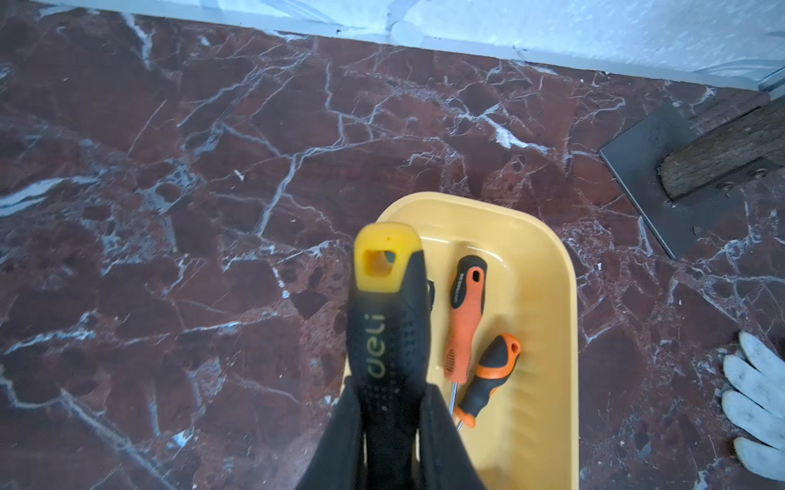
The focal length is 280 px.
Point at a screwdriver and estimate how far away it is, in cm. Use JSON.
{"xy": [500, 356], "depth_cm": 23.3}
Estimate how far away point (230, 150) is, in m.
0.258
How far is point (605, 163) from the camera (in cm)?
32.9
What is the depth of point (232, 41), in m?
0.283
